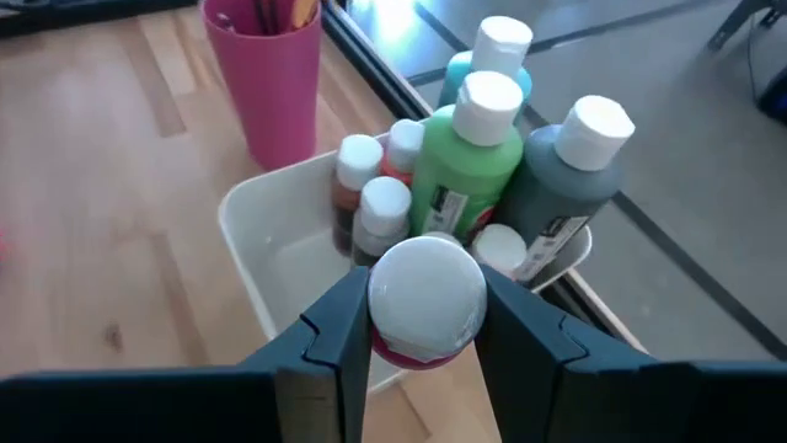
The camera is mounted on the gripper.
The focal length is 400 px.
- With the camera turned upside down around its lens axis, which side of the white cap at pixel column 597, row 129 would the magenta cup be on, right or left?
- right
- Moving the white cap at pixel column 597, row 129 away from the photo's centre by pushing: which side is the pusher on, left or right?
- left
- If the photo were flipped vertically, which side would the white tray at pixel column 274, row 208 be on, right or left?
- left
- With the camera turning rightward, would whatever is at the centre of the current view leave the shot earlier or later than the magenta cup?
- later
